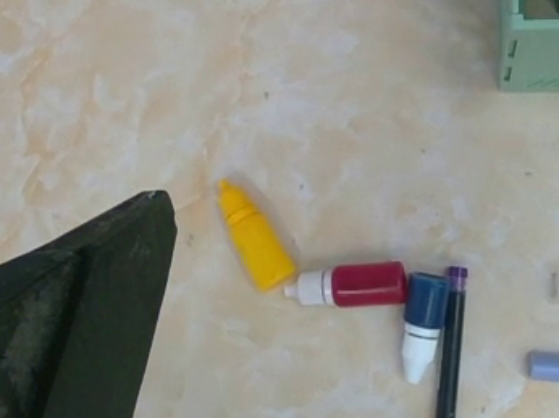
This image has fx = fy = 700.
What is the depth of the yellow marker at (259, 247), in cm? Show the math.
Physical size ≈ 6.0 cm
Endpoints: (223, 181), (279, 283)
Size in pixels = sqrt((279 - 223)^2 + (283 - 181)^2) = 116 px
Distance = focal length * physical size / size in pixels = 700 * 6.0 / 116 = 36.2 cm
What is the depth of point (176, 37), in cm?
39.8
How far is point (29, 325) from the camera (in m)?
0.089
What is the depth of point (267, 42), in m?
0.390
